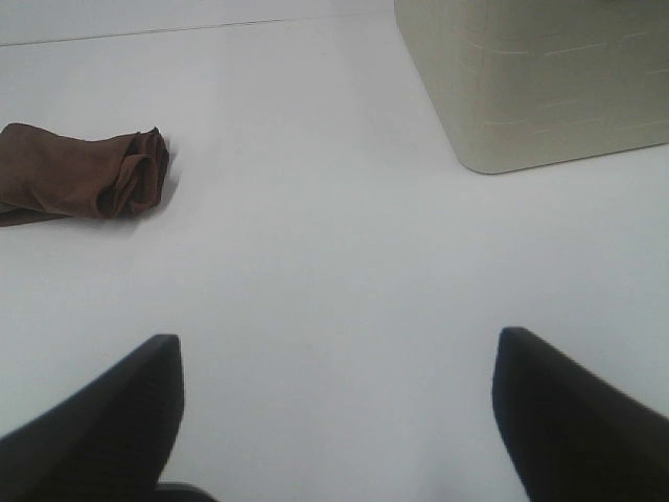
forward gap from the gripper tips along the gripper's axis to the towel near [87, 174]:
37 centimeters
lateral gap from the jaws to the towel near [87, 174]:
22 centimeters left
